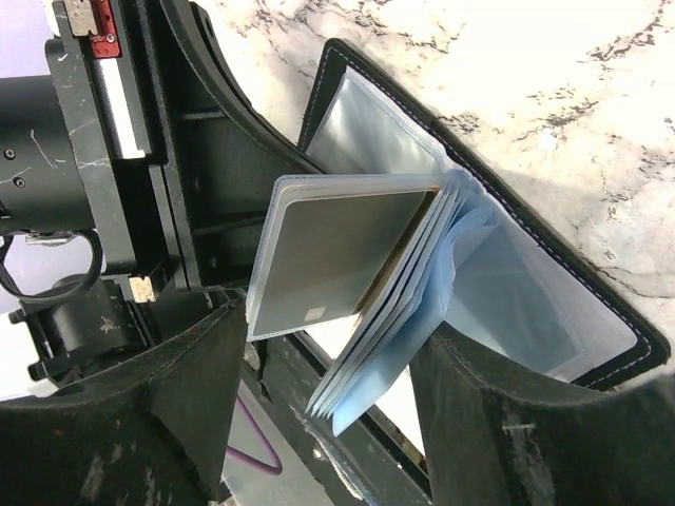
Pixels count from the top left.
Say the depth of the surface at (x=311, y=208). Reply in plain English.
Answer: Somewhere near 12.1cm.
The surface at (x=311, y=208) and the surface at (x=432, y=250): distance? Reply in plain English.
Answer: roughly 3.8cm
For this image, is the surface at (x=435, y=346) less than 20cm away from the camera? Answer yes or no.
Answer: yes
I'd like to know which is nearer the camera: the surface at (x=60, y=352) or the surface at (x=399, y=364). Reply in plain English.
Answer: the surface at (x=399, y=364)
